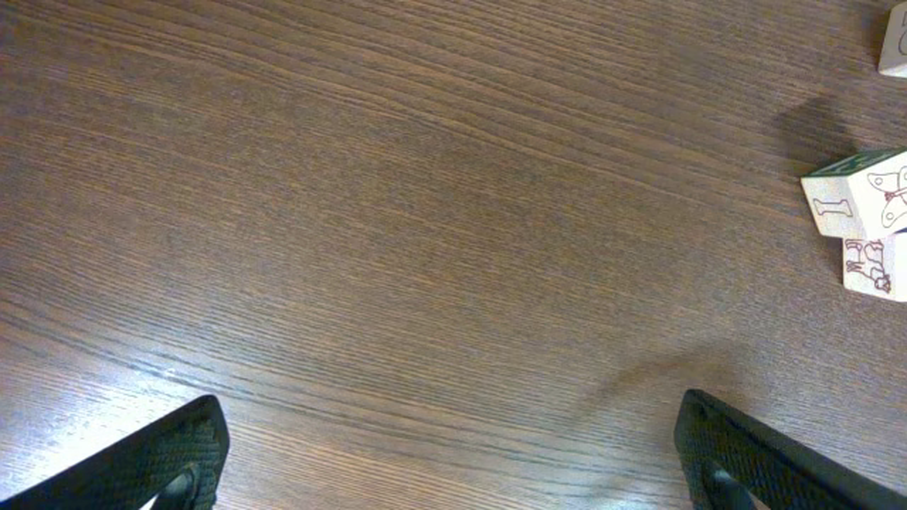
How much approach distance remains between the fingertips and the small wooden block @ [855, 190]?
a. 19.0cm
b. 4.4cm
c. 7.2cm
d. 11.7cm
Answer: d
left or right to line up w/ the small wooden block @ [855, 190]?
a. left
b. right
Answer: b
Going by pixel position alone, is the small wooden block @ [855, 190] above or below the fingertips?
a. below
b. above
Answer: b
